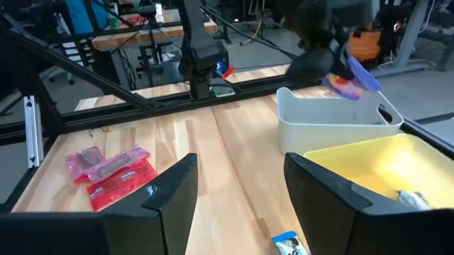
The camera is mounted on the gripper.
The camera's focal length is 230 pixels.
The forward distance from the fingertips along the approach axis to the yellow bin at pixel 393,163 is 23 cm.
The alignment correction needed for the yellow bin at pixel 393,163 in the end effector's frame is 26 cm to the right and 13 cm down.
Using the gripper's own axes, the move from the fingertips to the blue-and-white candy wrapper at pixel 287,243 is 7 cm to the right, 18 cm down and 12 cm forward.
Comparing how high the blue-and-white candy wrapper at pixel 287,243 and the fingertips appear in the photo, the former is lower.
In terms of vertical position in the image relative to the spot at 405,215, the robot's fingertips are further up.
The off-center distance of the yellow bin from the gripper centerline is 26 cm to the right.
